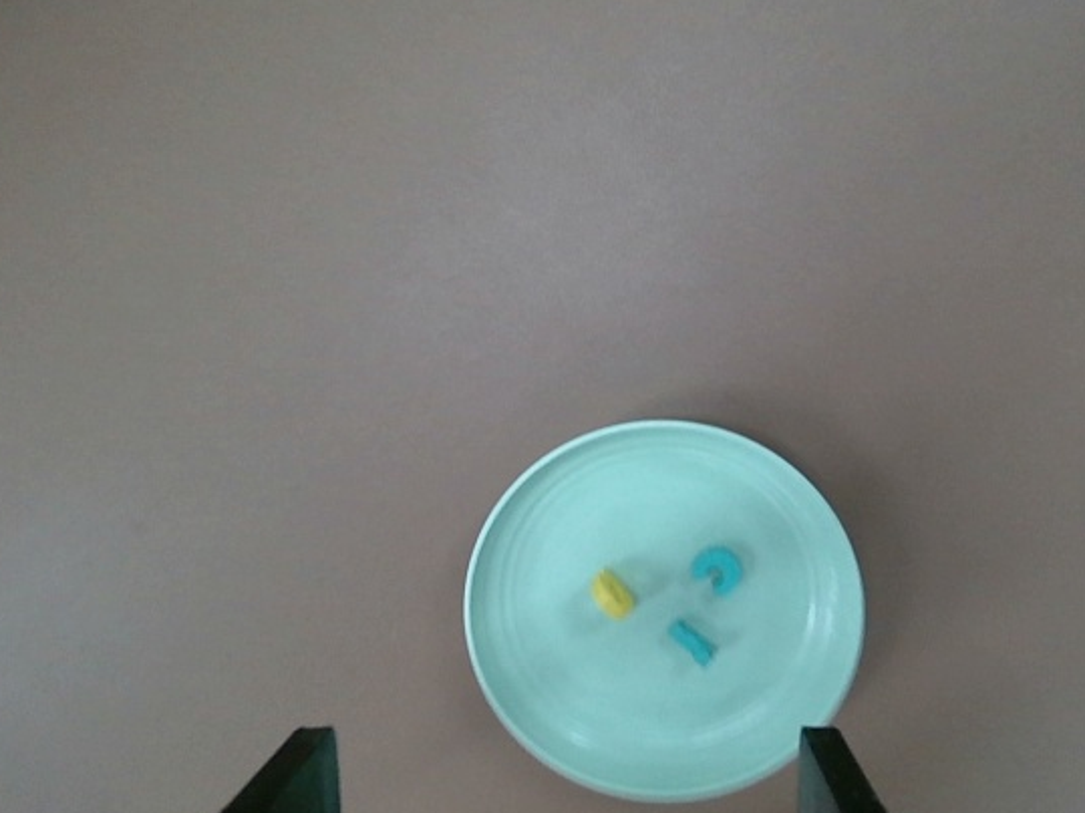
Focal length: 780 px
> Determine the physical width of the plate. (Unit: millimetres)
197 mm.
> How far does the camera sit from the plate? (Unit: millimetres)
415 mm.
